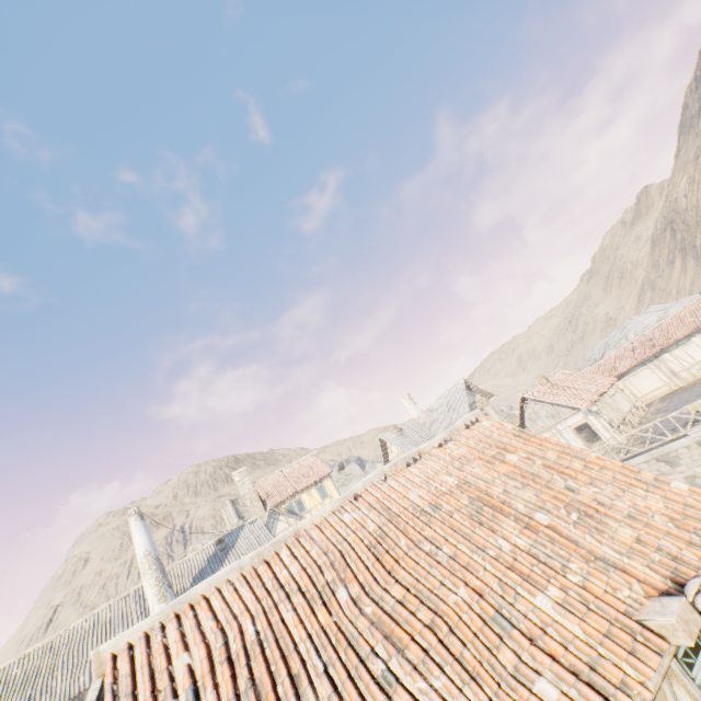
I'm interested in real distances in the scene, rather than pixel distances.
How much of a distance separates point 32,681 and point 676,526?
25798mm

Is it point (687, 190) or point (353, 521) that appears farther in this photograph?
point (687, 190)

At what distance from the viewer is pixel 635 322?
4197 centimetres

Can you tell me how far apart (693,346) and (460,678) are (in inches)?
1295

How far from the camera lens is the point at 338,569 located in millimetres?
5113

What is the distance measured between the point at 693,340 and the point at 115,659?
35527mm

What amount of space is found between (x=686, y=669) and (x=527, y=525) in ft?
6.42

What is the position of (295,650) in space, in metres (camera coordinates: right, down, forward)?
(-0.65, 3.54, 4.14)

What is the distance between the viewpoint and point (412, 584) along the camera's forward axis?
4676mm

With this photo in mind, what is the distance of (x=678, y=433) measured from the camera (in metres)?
18.3

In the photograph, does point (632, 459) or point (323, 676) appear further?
point (632, 459)

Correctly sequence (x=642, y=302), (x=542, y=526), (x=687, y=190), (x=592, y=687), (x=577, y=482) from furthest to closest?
(x=642, y=302) → (x=687, y=190) → (x=577, y=482) → (x=542, y=526) → (x=592, y=687)

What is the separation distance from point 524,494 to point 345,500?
9.95 ft

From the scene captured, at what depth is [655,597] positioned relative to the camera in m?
3.97

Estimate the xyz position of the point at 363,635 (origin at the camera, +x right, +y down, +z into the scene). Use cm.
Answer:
(15, 340, 418)

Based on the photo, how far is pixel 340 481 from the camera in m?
73.1

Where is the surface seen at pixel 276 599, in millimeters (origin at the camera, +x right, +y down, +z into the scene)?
(-1020, 3438, 4836)

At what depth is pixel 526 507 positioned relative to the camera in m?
5.54

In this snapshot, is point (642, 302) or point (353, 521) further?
point (642, 302)

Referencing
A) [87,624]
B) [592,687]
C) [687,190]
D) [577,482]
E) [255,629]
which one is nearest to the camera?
[592,687]

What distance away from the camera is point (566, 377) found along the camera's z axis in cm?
2859

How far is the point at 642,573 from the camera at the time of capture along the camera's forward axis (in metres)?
4.30

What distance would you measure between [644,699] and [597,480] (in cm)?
316
